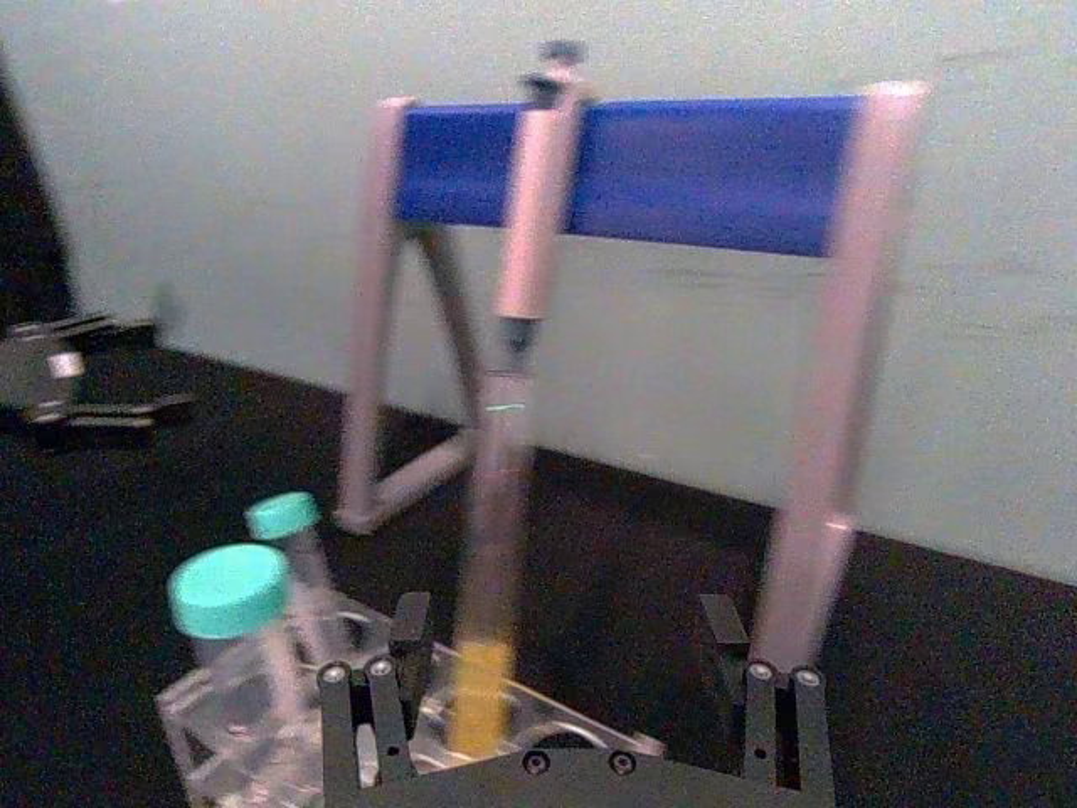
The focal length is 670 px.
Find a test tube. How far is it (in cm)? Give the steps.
Pixel: (229, 590)
Edge pixels: (224, 545), (244, 740)
Apparent size = √((244 − 224)² + (740 − 545)²) = 196 px
Real size ≈ 6.5 cm
Distance = focal length × real size ÷ apparent size = 670 × 6.5 ÷ 196 = 22.2 cm
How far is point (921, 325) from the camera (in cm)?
39.1
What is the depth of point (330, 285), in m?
0.648
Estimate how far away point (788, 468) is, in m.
0.467
